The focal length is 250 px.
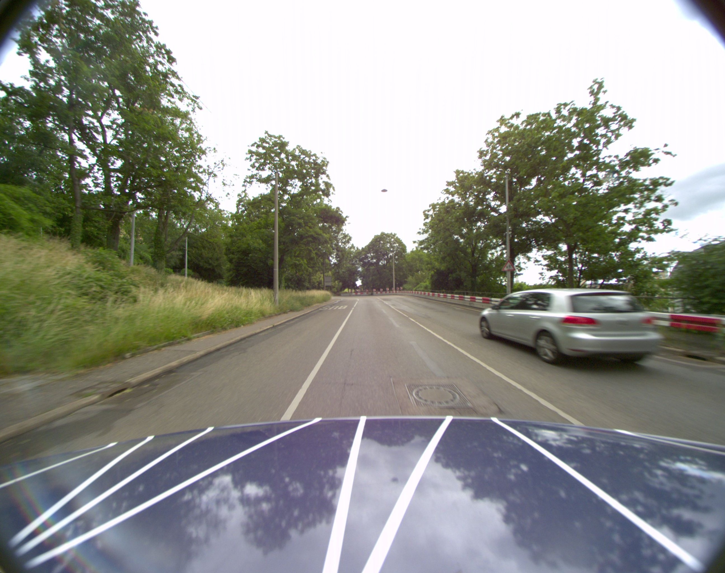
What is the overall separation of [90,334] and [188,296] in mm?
5428

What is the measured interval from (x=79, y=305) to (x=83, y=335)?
176 cm

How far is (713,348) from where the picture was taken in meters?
3.16

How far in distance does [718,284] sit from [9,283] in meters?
18.6

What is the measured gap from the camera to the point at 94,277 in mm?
9073

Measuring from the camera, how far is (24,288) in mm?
6861

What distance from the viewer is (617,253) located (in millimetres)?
19793

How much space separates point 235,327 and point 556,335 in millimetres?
10892

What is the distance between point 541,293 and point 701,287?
33.7 feet

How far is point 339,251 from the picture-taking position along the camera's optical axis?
40.5 meters

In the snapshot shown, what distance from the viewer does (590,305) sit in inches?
167

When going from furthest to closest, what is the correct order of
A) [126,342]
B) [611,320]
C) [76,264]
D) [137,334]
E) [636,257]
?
[636,257], [76,264], [137,334], [126,342], [611,320]

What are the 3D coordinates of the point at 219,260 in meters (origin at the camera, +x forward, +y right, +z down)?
(75.14, -42.55, -8.41)

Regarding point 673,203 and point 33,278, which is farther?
point 673,203

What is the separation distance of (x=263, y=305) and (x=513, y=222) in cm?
1813

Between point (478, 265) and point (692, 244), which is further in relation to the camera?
point (478, 265)

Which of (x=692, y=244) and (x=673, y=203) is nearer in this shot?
(x=692, y=244)

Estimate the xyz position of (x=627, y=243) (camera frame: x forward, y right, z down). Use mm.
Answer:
(19617, 20295, -3500)

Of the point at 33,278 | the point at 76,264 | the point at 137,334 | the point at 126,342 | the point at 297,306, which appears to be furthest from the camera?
the point at 297,306

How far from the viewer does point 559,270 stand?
22.7 meters

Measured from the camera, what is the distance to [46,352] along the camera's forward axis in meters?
5.56

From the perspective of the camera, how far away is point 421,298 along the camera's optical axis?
33447 mm

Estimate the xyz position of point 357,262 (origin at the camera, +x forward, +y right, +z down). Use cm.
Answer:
(7367, -200, -773)
